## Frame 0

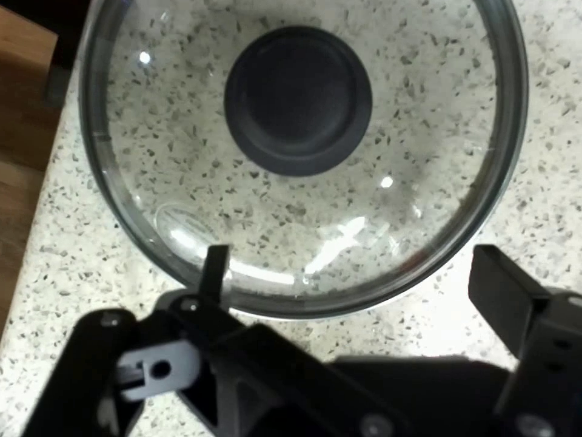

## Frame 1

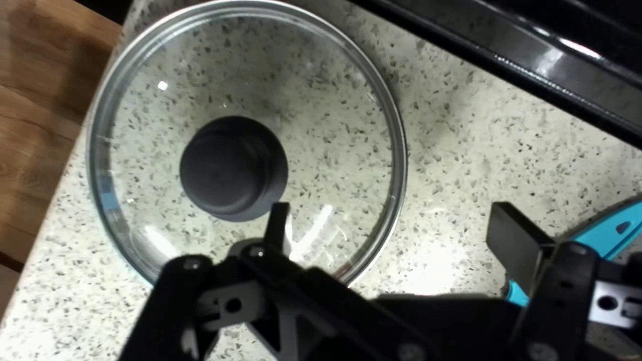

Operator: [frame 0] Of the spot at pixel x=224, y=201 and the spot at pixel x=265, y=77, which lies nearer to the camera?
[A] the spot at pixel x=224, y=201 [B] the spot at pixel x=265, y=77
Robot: [B] the spot at pixel x=265, y=77
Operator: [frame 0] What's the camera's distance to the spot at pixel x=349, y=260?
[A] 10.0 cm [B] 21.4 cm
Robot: [B] 21.4 cm
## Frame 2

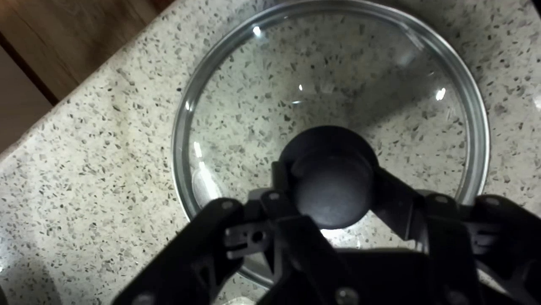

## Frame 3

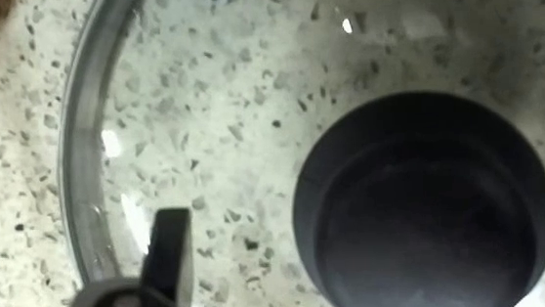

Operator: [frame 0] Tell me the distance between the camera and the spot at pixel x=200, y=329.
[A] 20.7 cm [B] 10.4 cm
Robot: [B] 10.4 cm
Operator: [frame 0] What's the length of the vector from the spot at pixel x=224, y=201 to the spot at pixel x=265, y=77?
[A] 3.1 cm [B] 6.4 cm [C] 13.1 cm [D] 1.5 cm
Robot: [B] 6.4 cm
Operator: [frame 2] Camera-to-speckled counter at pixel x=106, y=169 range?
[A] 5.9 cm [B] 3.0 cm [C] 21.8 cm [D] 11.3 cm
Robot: [C] 21.8 cm
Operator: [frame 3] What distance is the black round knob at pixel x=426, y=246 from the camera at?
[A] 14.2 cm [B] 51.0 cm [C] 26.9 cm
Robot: [A] 14.2 cm
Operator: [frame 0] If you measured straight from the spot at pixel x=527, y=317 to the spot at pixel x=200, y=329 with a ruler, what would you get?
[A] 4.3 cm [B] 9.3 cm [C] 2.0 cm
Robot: [B] 9.3 cm
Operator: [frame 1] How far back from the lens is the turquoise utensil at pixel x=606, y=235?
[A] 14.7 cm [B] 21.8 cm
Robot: [B] 21.8 cm
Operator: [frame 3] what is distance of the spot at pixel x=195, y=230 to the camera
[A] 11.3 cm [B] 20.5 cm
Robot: [B] 20.5 cm
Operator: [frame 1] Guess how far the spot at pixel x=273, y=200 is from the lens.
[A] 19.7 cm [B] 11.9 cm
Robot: [A] 19.7 cm
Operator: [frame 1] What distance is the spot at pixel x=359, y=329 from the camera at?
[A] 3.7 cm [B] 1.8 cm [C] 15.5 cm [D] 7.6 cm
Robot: [D] 7.6 cm
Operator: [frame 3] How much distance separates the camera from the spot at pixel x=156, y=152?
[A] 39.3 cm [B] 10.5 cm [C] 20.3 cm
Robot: [C] 20.3 cm
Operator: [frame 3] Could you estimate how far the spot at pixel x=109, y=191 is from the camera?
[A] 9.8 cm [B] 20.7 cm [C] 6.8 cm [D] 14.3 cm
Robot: [B] 20.7 cm
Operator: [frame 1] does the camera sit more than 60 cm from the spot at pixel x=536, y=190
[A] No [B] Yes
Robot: [A] No
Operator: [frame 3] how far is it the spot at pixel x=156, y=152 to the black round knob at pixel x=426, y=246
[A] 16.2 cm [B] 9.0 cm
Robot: [B] 9.0 cm
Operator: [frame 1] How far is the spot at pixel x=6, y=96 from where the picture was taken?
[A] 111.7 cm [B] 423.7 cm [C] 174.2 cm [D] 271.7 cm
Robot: [A] 111.7 cm
